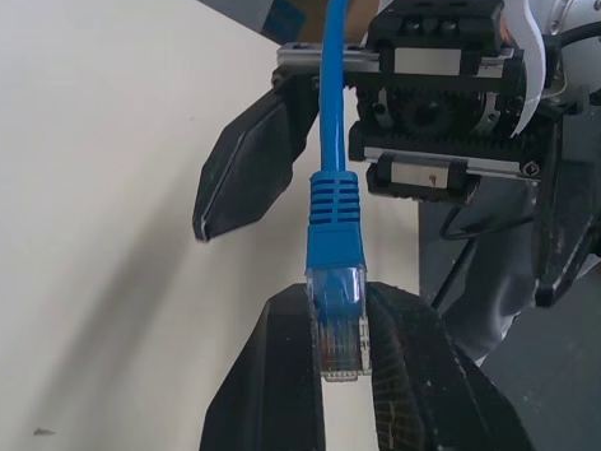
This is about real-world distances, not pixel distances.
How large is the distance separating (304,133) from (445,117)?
0.046 meters

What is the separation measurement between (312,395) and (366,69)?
4.66 inches

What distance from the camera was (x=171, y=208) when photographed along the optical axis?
305mm

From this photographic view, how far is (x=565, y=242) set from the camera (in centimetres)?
11.6

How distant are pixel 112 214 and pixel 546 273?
0.762 feet

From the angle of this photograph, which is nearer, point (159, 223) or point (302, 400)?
point (302, 400)

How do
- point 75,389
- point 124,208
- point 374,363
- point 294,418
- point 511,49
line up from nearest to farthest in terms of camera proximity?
point 294,418 → point 374,363 → point 511,49 → point 75,389 → point 124,208

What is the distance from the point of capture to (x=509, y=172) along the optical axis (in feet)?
0.536

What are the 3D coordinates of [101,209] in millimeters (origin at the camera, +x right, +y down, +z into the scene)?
(-111, -9, 279)

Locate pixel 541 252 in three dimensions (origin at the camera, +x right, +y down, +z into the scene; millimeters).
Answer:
(57, 6, 118)

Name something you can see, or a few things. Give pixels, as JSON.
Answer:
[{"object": "clear plug", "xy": [338, 321]}]

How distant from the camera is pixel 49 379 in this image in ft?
0.654

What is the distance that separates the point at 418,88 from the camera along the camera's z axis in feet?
0.516

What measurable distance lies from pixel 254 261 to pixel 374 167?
142 millimetres

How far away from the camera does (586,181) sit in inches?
5.08

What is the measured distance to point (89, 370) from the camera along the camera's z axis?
210 millimetres

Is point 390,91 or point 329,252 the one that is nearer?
point 329,252

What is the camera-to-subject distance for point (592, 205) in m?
0.124
